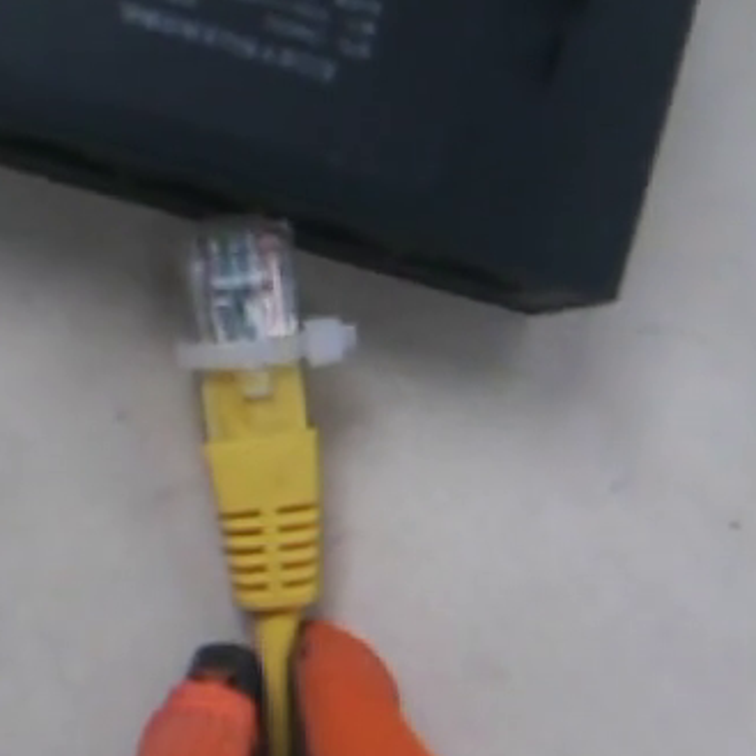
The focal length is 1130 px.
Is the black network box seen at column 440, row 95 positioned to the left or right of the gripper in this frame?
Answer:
Right.
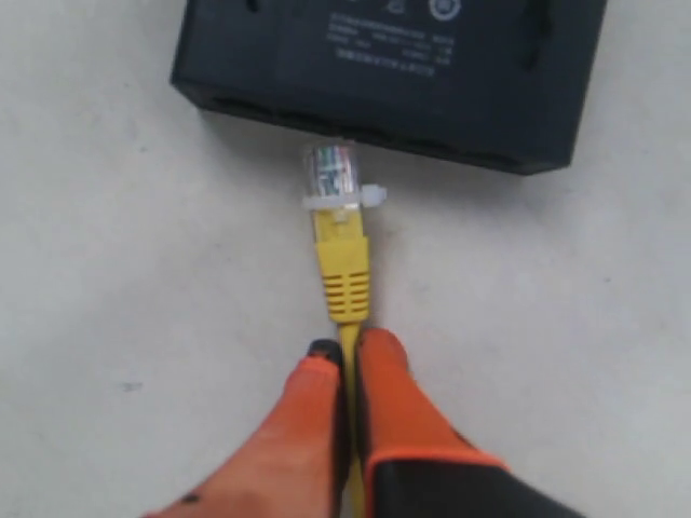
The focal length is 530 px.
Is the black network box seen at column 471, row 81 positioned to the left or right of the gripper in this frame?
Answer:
Right.
